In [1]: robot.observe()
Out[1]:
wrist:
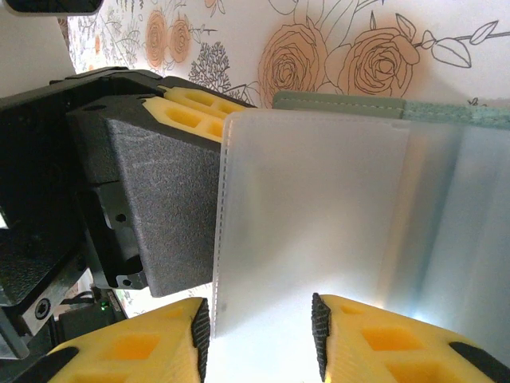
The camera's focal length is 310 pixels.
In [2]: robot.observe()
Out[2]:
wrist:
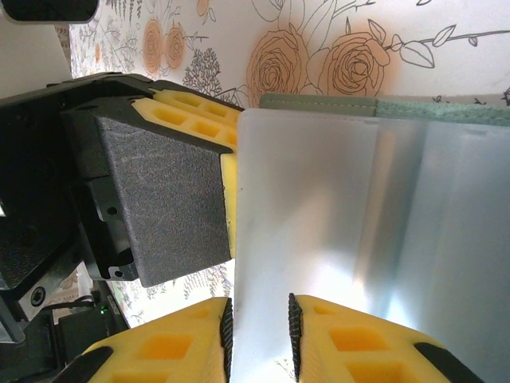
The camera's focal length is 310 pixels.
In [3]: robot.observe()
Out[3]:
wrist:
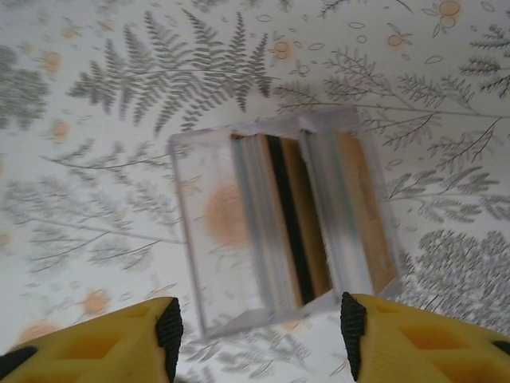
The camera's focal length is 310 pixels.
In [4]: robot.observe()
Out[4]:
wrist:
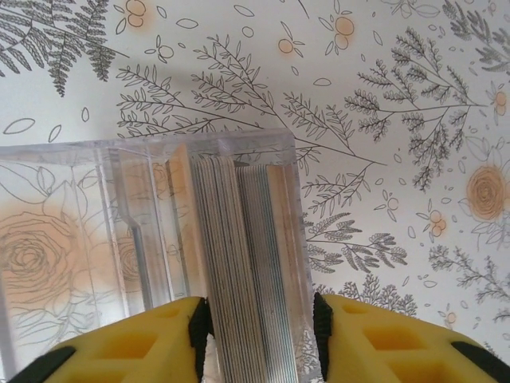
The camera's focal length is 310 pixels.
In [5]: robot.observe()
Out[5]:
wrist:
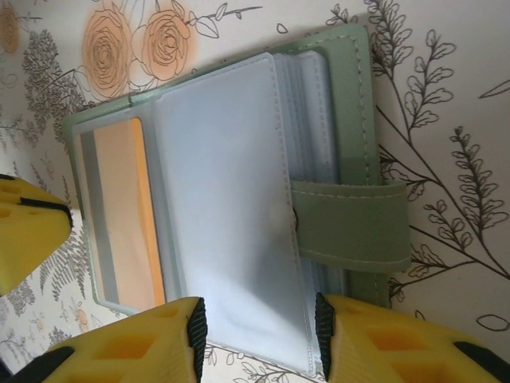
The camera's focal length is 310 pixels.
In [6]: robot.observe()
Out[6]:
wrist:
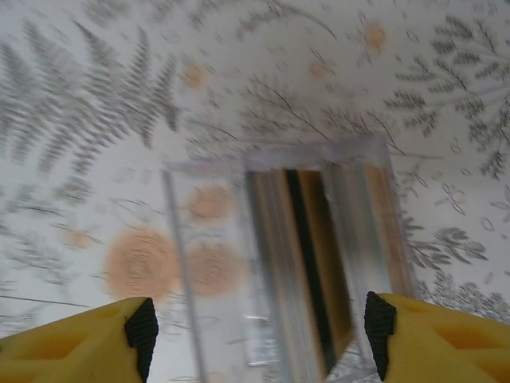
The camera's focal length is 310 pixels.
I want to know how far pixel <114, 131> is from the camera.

8 in

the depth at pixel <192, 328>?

7 in

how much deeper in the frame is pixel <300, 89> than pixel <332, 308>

2 in

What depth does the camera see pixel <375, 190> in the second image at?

4 in

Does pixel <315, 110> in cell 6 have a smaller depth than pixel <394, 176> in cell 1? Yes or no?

No

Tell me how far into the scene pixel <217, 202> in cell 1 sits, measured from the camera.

3 in

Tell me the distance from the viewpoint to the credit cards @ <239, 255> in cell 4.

4 in

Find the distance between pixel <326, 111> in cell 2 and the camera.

5 in

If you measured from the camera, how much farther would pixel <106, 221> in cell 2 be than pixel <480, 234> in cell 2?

1 in

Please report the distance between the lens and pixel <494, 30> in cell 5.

3 in

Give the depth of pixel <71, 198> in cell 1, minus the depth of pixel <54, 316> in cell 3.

-5 in

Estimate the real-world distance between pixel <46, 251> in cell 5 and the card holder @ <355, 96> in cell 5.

6 in

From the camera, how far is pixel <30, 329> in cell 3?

9 in

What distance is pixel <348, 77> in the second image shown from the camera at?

4 in

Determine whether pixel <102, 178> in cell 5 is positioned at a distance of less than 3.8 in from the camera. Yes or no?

No

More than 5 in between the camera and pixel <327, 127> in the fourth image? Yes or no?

Yes

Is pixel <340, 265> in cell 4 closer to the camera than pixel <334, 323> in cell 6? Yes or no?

No

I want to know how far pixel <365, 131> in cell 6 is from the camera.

8 in

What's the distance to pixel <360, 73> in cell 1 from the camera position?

4 in

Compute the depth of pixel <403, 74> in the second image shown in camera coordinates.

4 in

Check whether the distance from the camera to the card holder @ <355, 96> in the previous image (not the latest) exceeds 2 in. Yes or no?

Yes

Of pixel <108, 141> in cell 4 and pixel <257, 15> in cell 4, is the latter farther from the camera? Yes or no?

Yes

